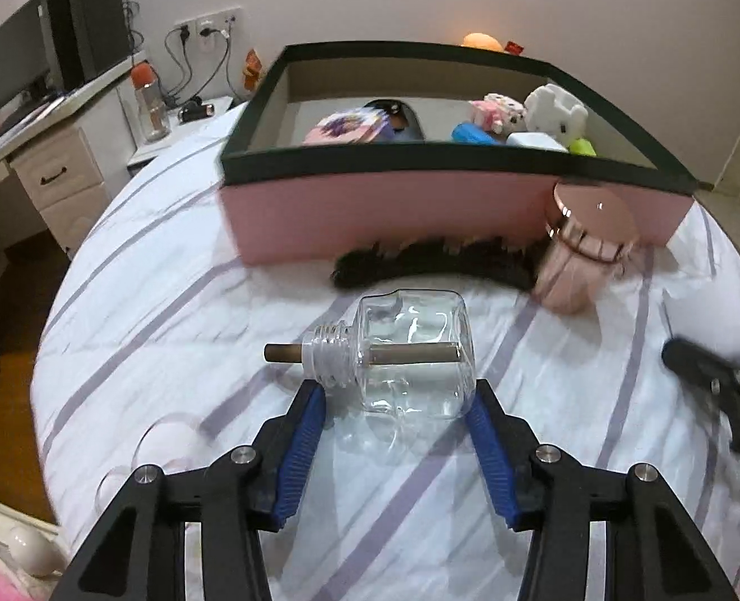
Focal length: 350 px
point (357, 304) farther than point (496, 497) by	7.2 centimetres.
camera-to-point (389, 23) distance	93.1 centimetres.
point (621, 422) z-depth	10.8 centimetres.
